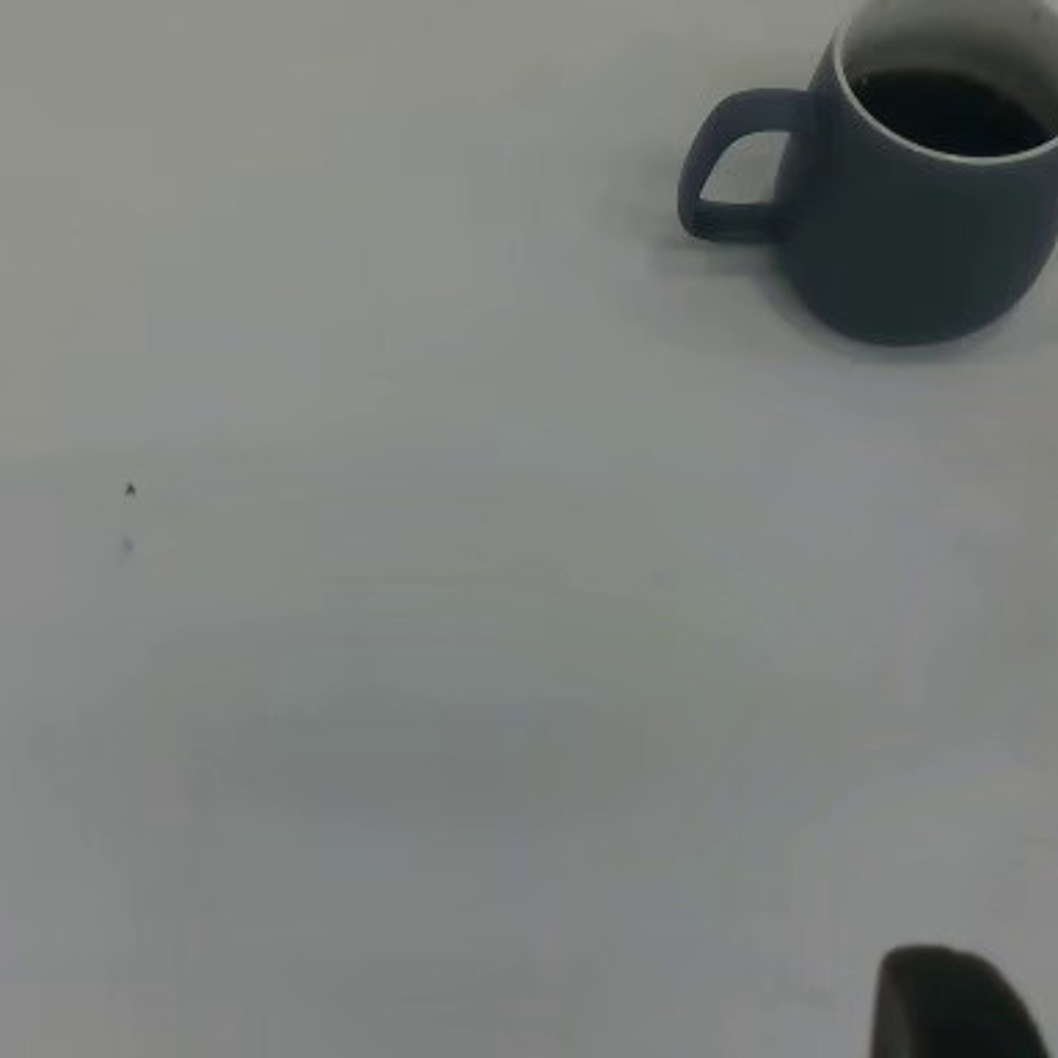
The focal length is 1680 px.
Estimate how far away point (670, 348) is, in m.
0.59
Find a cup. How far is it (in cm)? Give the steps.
Position in the image: (888, 235)
Edge pixels: (813, 83), (1054, 242)
Apparent size = sqrt((1054 - 813)**2 + (242 - 83)**2) = 289 px
Physical size ~ 9.8 cm
Depth = focal length * physical size / apparent size = 1680 * 9.8 / 289 = 57.0 cm
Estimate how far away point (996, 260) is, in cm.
55.5
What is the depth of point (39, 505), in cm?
55.9
